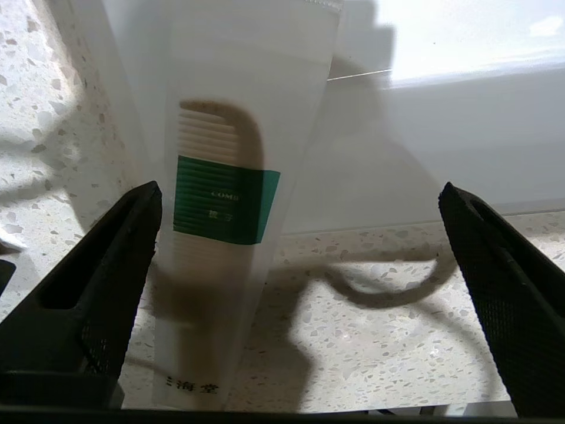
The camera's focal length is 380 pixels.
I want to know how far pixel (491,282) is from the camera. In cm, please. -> 10.3 centimetres
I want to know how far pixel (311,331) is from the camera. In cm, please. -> 16.8 centimetres
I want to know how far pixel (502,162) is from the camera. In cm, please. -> 16.0 centimetres
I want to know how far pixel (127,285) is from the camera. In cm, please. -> 10.1 centimetres
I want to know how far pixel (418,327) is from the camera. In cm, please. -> 17.1 centimetres
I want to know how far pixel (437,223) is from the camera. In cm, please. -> 14.8 centimetres
